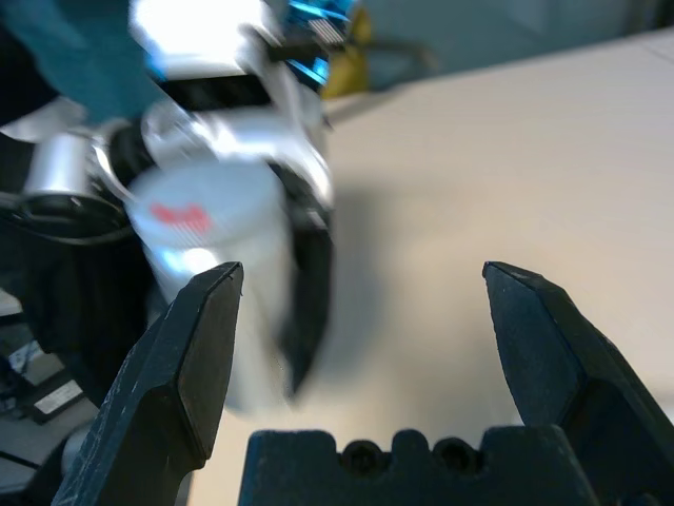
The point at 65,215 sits 12.0 in from the camera.
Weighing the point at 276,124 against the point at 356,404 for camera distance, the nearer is the point at 276,124.
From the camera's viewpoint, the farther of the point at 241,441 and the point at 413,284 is the point at 413,284.
